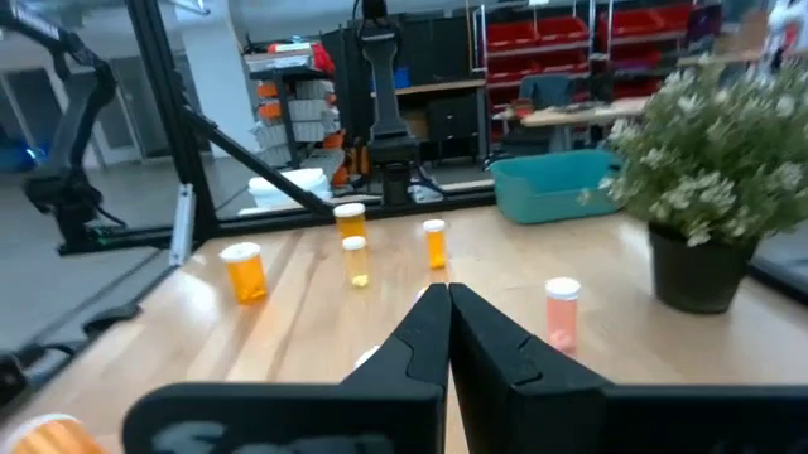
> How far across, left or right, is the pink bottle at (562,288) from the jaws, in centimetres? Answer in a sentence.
The lateral offset of the pink bottle at (562,288) from the gripper fingertips is 11.9 centimetres right.
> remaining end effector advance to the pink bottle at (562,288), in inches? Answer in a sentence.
The approach depth from the fingertips to the pink bottle at (562,288) is about 8.0 inches.
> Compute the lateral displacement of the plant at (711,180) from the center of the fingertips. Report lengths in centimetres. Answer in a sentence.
With respect to the gripper tips, the lateral displacement of the plant at (711,180) is 21.4 centimetres right.
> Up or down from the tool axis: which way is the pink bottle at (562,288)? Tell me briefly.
Move down.
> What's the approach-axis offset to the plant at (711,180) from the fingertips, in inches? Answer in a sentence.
To be level with the plant at (711,180), the gripper must still advance 7.8 inches.
